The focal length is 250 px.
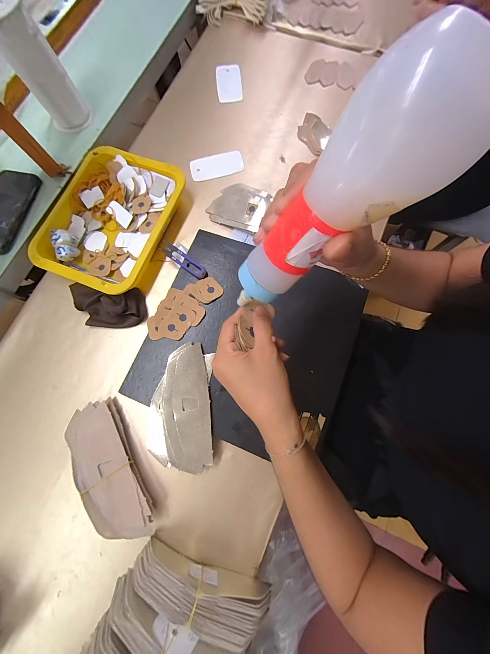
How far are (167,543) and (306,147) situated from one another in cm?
71.3

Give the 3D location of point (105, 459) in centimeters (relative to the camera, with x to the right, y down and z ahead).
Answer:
(-19.6, 18.6, 34.5)

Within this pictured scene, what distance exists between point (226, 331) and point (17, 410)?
0.399 meters

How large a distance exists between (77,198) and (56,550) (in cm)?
55.7

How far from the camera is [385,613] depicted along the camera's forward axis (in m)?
0.196

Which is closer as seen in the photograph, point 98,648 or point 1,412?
point 98,648

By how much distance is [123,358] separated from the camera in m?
0.405

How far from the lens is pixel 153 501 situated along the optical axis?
349 mm

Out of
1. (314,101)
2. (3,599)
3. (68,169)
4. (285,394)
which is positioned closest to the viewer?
(285,394)

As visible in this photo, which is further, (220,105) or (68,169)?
(220,105)

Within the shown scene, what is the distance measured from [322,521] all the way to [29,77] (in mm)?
743

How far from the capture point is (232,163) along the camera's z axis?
0.477 metres

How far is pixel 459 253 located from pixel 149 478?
0.521 meters

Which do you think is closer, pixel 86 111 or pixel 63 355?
pixel 63 355

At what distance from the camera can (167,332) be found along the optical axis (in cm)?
38.3

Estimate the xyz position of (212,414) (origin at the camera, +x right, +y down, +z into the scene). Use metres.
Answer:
(-0.047, 0.128, 0.357)

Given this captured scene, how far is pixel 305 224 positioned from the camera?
6.33 inches

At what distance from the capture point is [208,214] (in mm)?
459

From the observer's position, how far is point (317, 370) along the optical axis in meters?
0.368

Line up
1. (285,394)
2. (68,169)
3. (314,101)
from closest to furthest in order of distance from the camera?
(285,394) < (68,169) < (314,101)

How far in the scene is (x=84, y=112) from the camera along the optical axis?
0.473 meters

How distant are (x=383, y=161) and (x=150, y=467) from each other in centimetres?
43.0

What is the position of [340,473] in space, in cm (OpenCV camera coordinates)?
(14.7, 22.7, 37.9)
